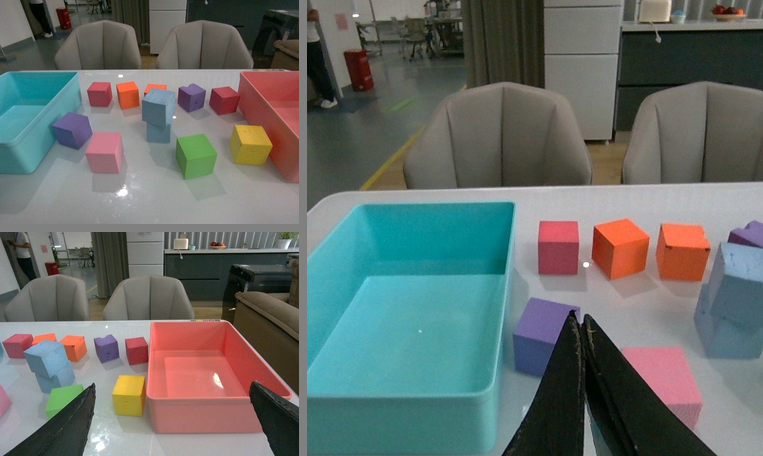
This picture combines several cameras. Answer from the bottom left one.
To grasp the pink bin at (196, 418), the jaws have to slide right.
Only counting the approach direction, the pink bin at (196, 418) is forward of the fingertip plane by 15.0 cm.
